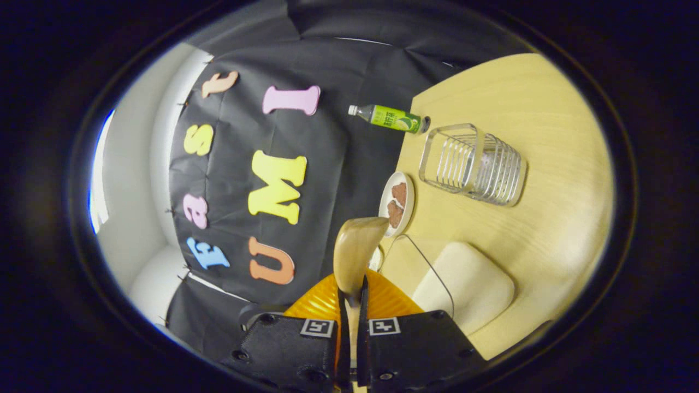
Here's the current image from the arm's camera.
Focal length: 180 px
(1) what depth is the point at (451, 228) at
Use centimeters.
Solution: ~27.9 centimeters
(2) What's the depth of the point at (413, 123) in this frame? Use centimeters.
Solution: ~41.7 centimeters
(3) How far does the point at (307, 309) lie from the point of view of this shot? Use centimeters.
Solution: ~7.7 centimeters
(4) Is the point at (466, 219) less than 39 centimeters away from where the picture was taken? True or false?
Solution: True
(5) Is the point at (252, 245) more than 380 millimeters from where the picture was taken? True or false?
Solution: True
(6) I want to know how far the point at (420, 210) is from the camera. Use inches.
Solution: ~16.2 inches
